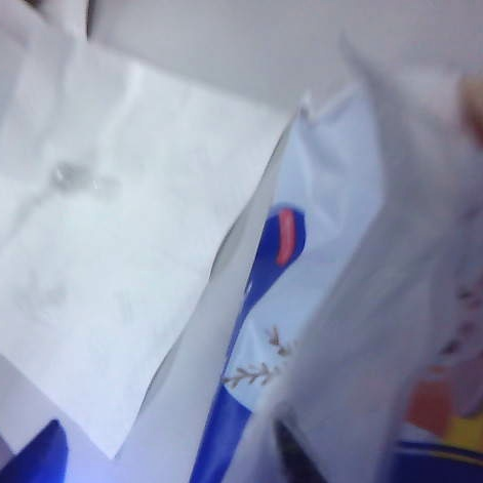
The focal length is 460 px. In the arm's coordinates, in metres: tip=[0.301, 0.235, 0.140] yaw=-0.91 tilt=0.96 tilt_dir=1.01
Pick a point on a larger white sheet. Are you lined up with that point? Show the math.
Larger white sheet: at (80, 284)
Spot straight below the gripper: (263, 421)
Offset right in the image ~ -0.123 m
Offset up in the image ~ 0.065 m
Image right, in the arm's axes = (cos(yaw), sin(yaw)) = (cos(-0.91), sin(-0.91)) = (0.614, -0.790)
Image up, in the arm's axes = (-sin(yaw), cos(yaw)) = (0.790, 0.614)
Move = offset right * image right + offset up * image up = -0.123 * (0.614, -0.790) + 0.065 * (0.790, 0.614) = (-0.024, 0.137) m
New position = tip + move = (0.301, 0.235) + (-0.024, 0.137) = (0.277, 0.372) m
Distance to move = sqrt((-0.024)**2 + 0.137**2) = 0.139 m
Lined up (within 0.02 m)? 0.139 >= 0.02, so no
